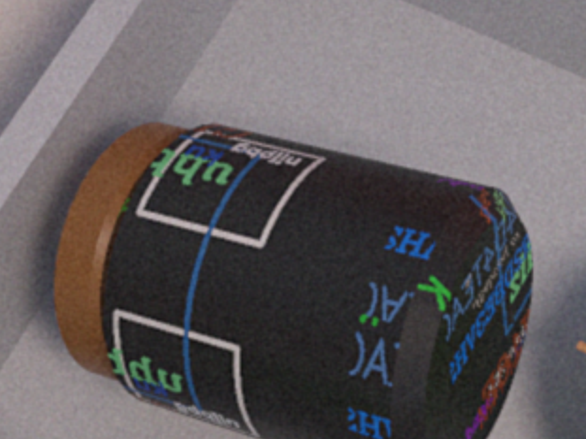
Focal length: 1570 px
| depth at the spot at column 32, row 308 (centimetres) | 47 |
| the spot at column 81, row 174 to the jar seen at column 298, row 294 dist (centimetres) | 11 |
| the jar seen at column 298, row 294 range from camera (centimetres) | 37 |
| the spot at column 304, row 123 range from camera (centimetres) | 51 |
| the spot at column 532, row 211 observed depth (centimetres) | 50 |
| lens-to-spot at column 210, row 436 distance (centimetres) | 46 |
